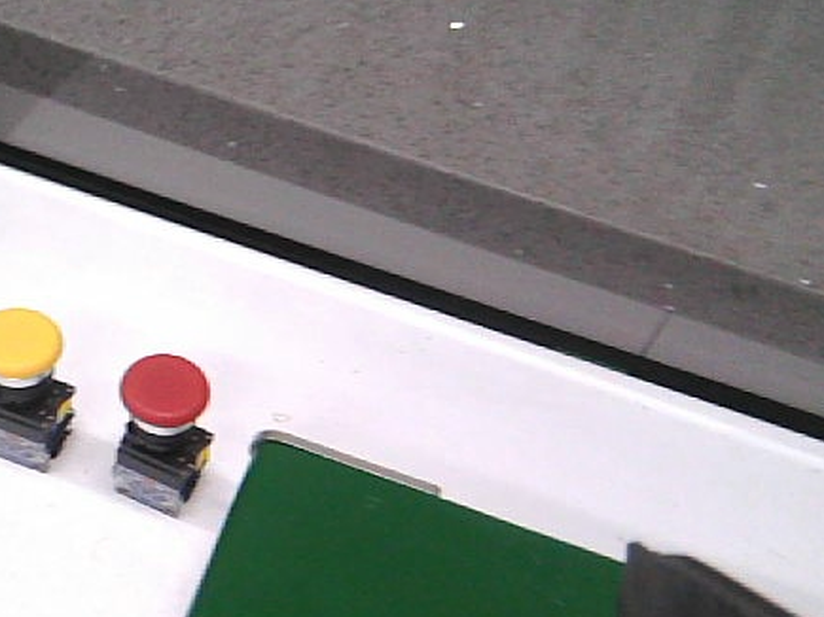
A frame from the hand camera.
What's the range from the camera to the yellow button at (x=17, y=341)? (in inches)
~15.6 inches

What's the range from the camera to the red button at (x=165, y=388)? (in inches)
~15.4 inches

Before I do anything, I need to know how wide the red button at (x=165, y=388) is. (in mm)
~36 millimetres

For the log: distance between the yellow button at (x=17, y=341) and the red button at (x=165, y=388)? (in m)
~0.066 metres

